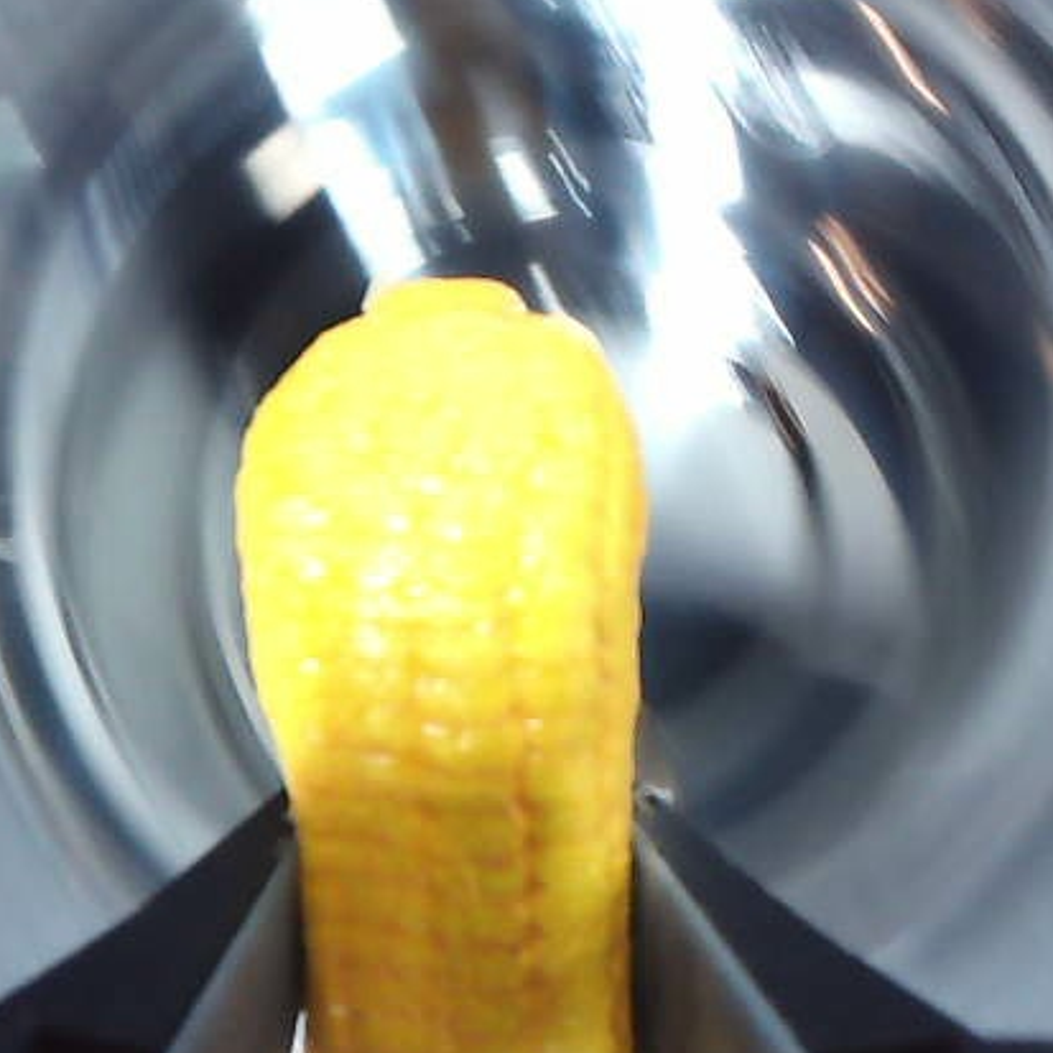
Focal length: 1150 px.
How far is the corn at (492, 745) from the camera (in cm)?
10.8
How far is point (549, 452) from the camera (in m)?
0.101
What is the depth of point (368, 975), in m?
0.105
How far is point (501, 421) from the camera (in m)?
0.102
